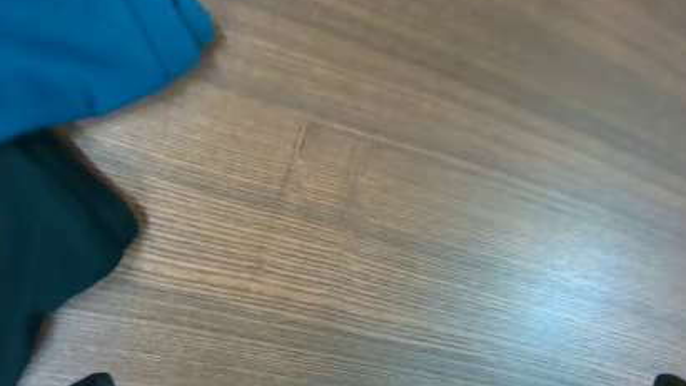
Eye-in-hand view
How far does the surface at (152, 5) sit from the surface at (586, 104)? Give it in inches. 10.0 in
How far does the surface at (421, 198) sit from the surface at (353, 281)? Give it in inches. 2.4 in
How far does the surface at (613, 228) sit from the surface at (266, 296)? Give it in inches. 9.0 in
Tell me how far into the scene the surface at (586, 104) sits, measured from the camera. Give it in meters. 0.334 m
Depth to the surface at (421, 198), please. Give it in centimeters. 30.5 cm
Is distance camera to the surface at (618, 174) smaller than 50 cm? Yep
